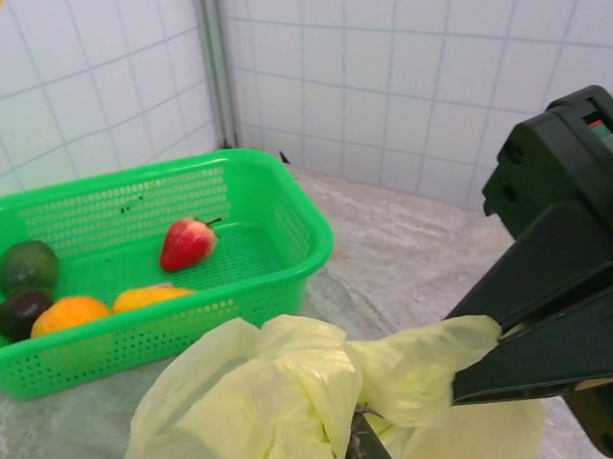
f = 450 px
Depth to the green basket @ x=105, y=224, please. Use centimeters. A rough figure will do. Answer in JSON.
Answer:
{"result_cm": 56}
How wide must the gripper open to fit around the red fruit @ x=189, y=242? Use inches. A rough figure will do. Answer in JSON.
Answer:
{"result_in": 2}
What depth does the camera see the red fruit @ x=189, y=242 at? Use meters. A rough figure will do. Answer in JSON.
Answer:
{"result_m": 0.52}
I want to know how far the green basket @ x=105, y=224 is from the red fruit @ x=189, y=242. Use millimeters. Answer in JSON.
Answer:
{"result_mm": 124}
